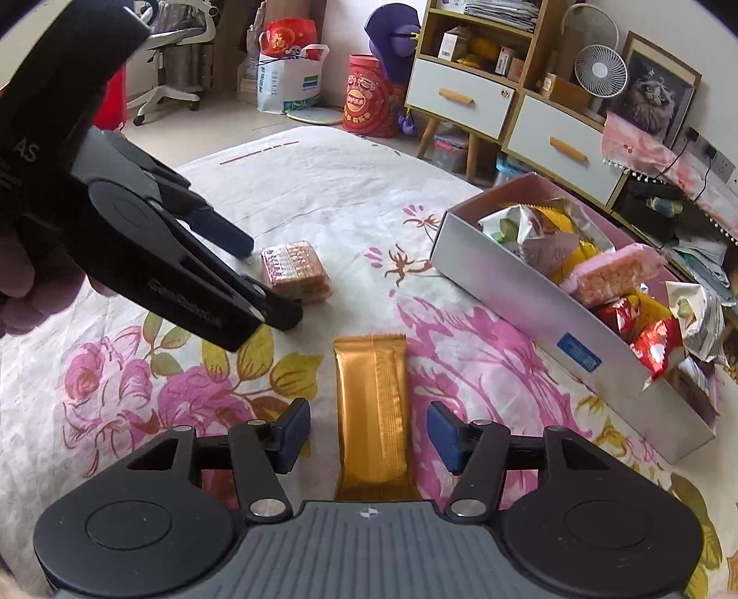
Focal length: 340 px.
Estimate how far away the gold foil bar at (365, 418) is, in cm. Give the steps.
Physical size: about 3.4 cm
Opposite edges: (338, 418), (410, 418)
Size in the image = 410 - 338 = 72 px
Depth = focal length * physical size / size in the image = 340 * 3.4 / 72 = 16.1 cm
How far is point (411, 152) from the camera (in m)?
1.208
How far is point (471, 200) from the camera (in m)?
0.236
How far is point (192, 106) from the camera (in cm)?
140.5
